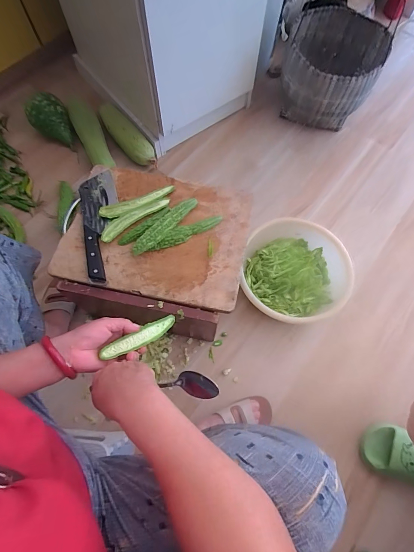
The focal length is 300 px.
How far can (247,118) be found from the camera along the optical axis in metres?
1.060

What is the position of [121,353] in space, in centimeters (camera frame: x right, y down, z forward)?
(-12.9, 11.8, 45.1)

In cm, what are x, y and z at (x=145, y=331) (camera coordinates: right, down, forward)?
(-9.9, 8.8, 47.8)

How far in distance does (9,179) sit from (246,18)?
2.854ft

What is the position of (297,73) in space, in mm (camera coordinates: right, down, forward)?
(269, -603, 888)

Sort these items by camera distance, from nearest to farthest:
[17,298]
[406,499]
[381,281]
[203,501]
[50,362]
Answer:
[203,501] → [50,362] → [17,298] → [406,499] → [381,281]

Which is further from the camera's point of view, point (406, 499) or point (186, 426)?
point (406, 499)

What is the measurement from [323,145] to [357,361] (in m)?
0.727

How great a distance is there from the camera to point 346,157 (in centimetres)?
102.9

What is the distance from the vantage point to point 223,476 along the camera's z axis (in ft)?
0.930

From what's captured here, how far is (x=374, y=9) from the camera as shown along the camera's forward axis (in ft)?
4.068

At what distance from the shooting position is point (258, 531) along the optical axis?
0.831 ft

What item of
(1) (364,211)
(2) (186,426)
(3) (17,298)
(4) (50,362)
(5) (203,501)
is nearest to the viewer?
(5) (203,501)

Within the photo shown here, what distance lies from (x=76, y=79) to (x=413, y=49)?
1345mm

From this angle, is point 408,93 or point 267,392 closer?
point 267,392

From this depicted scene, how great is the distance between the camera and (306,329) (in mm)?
814

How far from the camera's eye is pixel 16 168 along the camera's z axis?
980 millimetres

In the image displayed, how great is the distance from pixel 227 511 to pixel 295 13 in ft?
5.017

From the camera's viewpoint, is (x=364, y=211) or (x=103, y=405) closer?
(x=103, y=405)

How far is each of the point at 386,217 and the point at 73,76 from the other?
1233 millimetres

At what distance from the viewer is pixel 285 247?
836mm

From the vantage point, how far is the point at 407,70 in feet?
3.855
